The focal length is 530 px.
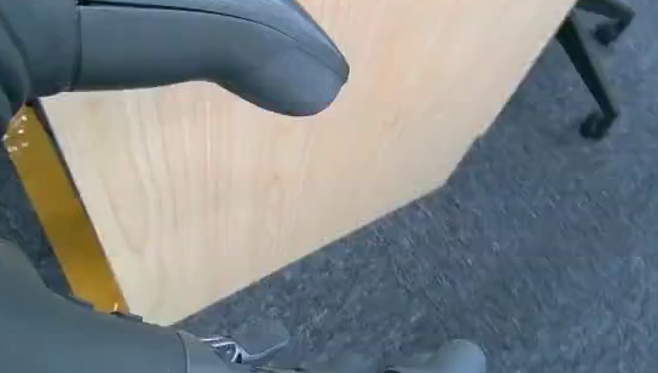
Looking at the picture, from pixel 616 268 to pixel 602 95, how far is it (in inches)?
15.57

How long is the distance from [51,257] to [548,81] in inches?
46.01

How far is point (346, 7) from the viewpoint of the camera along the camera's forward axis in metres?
0.440

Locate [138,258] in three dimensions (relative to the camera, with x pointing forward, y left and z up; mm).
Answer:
(583, 211, -81)

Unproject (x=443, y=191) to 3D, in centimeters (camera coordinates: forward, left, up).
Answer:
(105.2, -23.1, -1.2)

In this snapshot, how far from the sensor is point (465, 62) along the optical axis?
0.652 metres

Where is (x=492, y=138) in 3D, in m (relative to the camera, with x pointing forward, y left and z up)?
(1.164, -0.366, 0.106)

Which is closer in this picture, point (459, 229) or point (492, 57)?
point (492, 57)

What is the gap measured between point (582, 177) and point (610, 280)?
0.250m

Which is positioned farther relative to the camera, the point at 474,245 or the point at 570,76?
the point at 570,76

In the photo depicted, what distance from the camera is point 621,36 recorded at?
1516 mm

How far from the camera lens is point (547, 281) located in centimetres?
100.1

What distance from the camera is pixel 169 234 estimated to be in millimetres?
575

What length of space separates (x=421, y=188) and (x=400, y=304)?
22.7 centimetres

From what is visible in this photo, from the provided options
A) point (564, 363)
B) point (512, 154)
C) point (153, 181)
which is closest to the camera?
point (153, 181)

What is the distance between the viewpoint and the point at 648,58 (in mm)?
1495

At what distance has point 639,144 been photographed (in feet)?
4.218

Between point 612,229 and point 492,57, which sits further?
point 612,229

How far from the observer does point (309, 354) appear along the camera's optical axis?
0.821m

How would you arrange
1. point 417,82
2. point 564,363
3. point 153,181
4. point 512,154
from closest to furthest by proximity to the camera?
1. point 153,181
2. point 417,82
3. point 564,363
4. point 512,154

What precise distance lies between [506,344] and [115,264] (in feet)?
2.222

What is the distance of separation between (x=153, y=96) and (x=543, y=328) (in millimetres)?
831

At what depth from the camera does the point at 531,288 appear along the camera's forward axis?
0.984 meters
